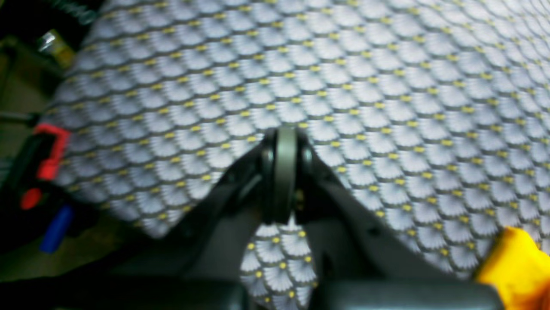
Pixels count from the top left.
Question: What's the camera's distance to the surface at (166,154)? Use metres. A rough figure will do. Leave out the unit.
Answer: 0.26

Question: Depth reading at the surface at (485,29)? Use metres. A rough figure will do. Leave out the unit.
Answer: 0.26

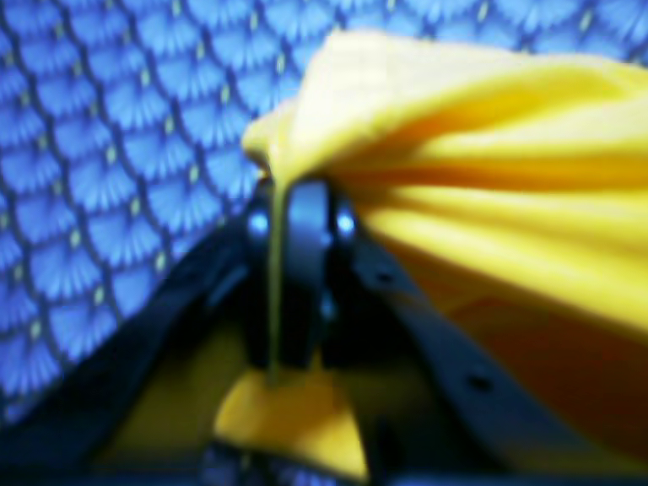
Question: What's the camera's distance to the surface at (224,88)? Use metres. A rough figure will do. Leave out the unit.
Answer: 0.20

Question: Depth reading at the surface at (452,217)? Use metres. A rough figure will do. Leave out the unit.
Answer: 0.13

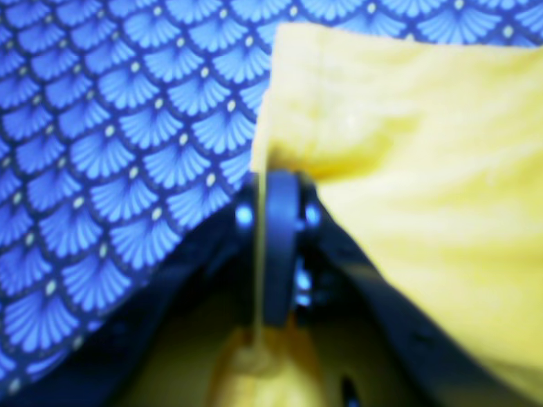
Question: What's the camera's distance to the surface at (463,113)? Use metres. A rough figure will do. Leave out the unit.
Answer: 0.15

Question: Depth reading at the surface at (396,218)? Use metres. A rough figure will do. Leave out the unit.
Answer: 0.14

